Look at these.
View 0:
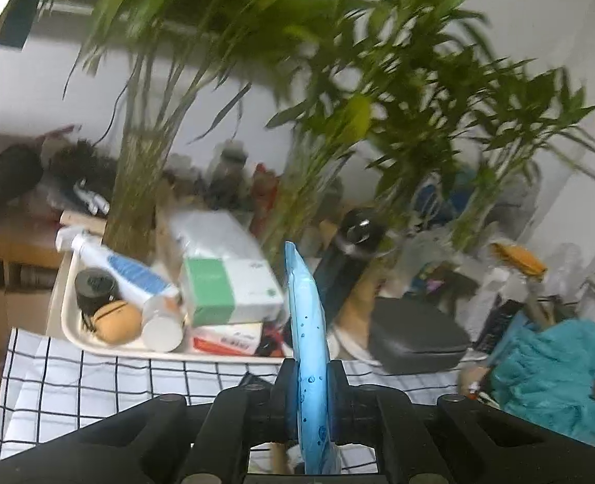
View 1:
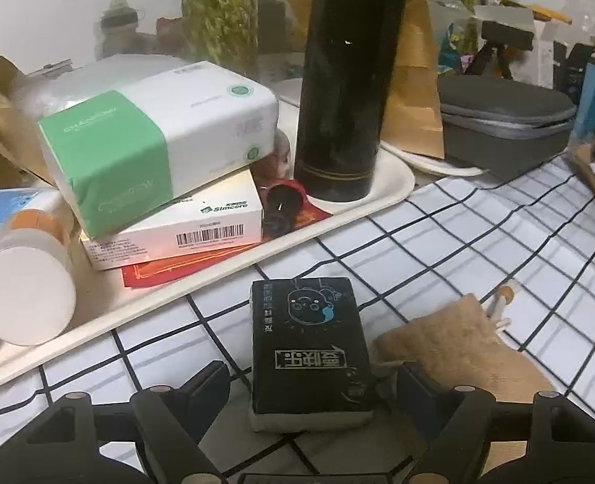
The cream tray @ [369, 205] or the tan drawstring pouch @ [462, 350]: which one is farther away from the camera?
The cream tray.

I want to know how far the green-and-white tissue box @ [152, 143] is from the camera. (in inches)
About 7.2 in.

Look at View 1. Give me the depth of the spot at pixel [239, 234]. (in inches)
About 9.1 in.

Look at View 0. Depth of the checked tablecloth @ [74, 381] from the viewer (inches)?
About 14.6 in.

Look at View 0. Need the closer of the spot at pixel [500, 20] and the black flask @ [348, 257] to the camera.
The black flask @ [348, 257].

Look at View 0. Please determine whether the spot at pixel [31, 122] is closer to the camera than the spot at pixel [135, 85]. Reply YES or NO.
NO.

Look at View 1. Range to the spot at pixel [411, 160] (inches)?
About 13.1 in.

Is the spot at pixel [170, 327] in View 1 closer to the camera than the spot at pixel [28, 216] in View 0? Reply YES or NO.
YES.

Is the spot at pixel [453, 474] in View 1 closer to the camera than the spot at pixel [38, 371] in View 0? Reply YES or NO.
YES.

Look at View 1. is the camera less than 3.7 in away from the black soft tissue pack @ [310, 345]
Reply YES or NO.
NO.

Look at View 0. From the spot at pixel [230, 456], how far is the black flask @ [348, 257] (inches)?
About 18.4 in.

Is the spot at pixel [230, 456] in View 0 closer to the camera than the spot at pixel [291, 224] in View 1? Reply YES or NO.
YES.

